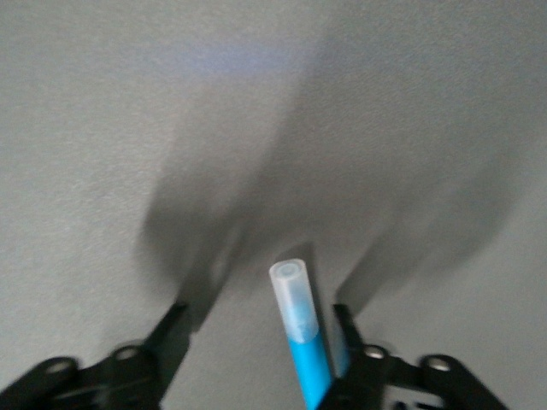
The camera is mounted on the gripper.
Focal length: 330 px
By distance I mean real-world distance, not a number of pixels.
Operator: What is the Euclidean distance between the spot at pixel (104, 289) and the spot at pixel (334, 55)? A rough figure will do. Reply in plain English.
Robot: The direct distance between the spot at pixel (104, 289) and the spot at pixel (334, 55) works out to 131 millimeters.
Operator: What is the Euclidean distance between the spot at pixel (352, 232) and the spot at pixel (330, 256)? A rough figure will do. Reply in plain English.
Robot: The direct distance between the spot at pixel (352, 232) and the spot at pixel (330, 256) works out to 14 millimeters.
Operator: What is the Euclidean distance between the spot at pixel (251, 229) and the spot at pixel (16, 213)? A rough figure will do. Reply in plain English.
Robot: The direct distance between the spot at pixel (251, 229) and the spot at pixel (16, 213) works out to 91 millimeters.
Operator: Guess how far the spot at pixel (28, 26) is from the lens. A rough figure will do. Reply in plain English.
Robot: From the look of it, the spot at pixel (28, 26) is 105 millimeters from the camera.
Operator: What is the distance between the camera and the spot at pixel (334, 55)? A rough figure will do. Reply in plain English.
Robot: The spot at pixel (334, 55) sits 114 millimeters from the camera.
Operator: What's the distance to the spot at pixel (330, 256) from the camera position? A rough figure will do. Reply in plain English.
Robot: The picture puts the spot at pixel (330, 256) at a depth of 143 millimeters.
